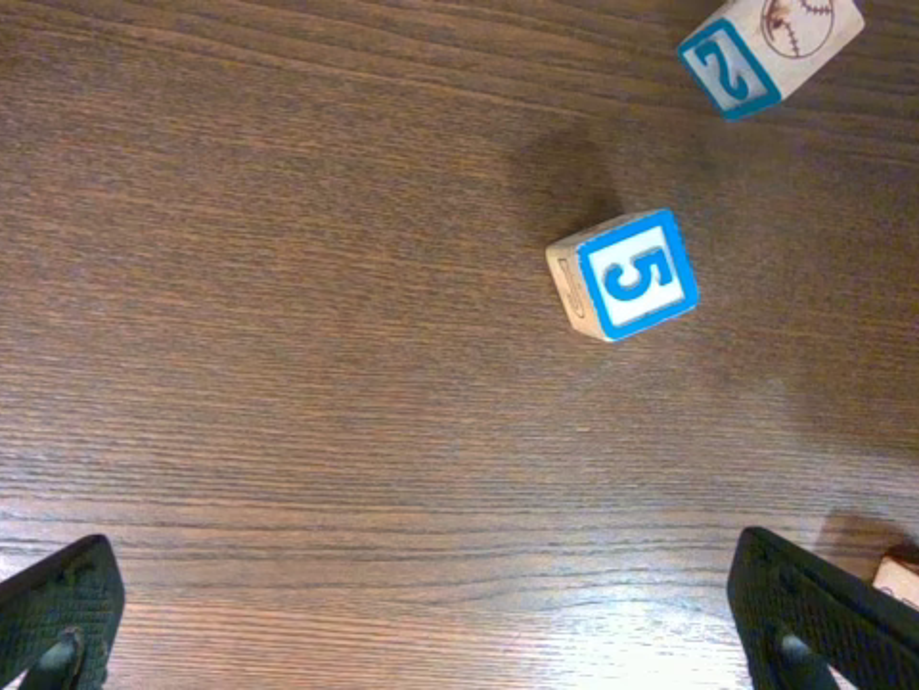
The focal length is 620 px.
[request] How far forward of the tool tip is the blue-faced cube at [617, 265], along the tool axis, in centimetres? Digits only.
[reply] 9.7
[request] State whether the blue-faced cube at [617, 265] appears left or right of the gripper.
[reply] right
